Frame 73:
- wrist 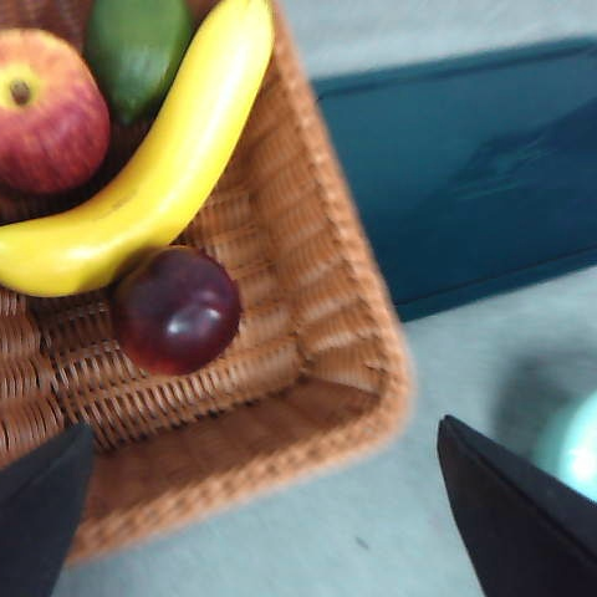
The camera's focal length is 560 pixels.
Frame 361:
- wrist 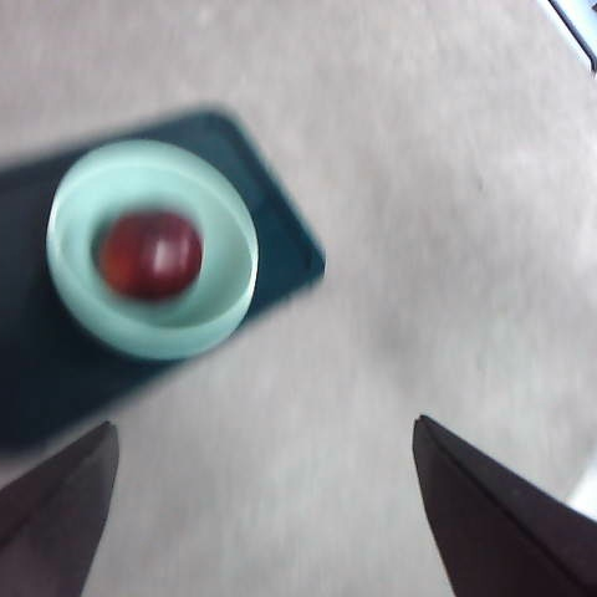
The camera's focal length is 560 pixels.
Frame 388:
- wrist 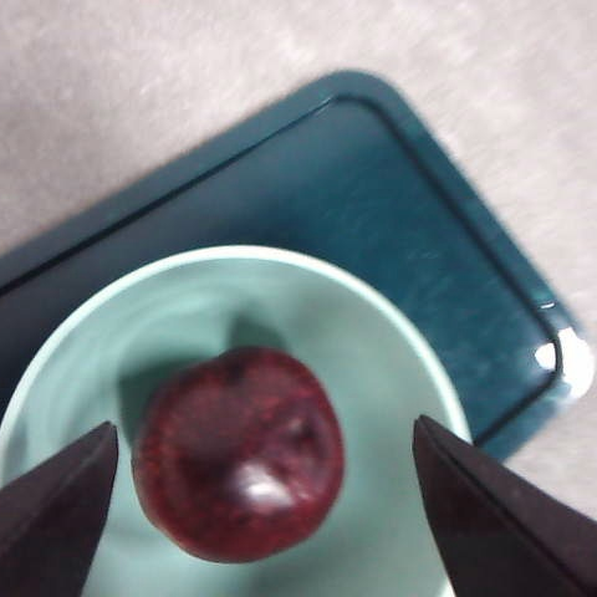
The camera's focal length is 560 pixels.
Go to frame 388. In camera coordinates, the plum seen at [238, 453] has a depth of 149 mm.
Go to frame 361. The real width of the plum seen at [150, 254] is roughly 61 mm.
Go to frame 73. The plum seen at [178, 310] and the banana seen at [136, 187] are 72 mm apart.
